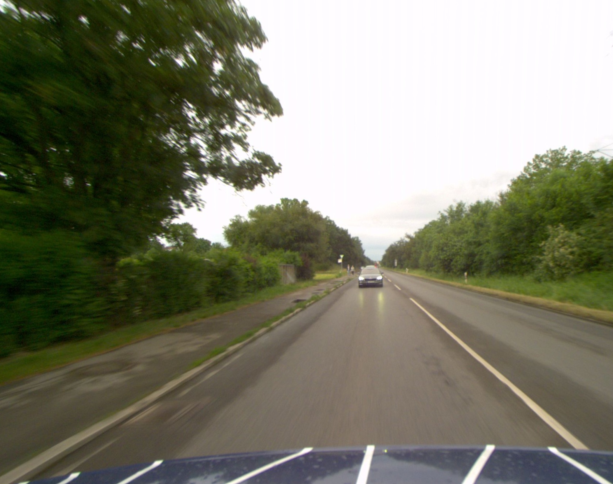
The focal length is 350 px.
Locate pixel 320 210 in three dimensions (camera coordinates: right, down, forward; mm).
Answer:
(1925, -3291, 39036)

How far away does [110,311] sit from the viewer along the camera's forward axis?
31.4ft

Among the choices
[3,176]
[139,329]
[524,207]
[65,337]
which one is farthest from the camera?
[524,207]

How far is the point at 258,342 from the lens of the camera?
27.2 feet

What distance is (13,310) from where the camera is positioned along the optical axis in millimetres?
7040

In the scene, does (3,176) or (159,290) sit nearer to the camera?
(159,290)

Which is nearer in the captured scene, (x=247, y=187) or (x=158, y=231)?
(x=158, y=231)

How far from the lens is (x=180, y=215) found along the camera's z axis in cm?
1051

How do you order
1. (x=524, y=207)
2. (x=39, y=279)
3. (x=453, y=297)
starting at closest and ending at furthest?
(x=39, y=279) → (x=453, y=297) → (x=524, y=207)

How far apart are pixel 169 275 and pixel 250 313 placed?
9.26 feet

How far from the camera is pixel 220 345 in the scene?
7854 mm

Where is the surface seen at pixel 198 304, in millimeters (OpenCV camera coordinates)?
(-3788, 2372, 13917)

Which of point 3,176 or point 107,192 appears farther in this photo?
point 3,176

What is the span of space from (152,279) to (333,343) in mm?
6121

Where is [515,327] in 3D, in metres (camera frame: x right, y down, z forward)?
(5.36, 2.17, 8.09)

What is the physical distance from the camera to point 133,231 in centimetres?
956

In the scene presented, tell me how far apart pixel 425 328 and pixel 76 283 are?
751cm

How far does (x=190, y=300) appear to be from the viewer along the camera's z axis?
13072 mm

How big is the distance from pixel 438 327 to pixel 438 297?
8851 millimetres

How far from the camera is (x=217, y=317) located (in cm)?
1184

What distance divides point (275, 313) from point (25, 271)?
272 inches

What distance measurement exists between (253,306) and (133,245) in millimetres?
5698

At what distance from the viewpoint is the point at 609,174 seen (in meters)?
16.5
